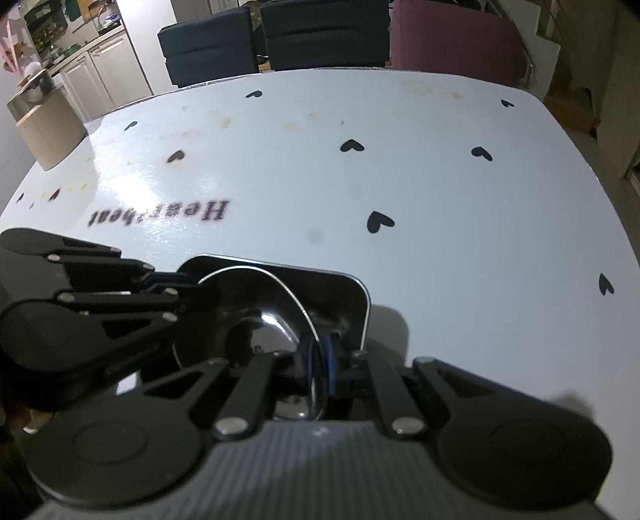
Prompt: What's the distance to the surface at (444, 208) from the camera position? A rough figure will do.
Response: 25 cm

Prompt: Distance to the surface at (76, 203) exceeds distance to the surface at (399, 268) by how much? A rough figure will do.
Response: 9 cm

Prompt: Distance, the surface at (76, 203) to the surface at (455, 353)? A rough figure will do.
Response: 50 cm

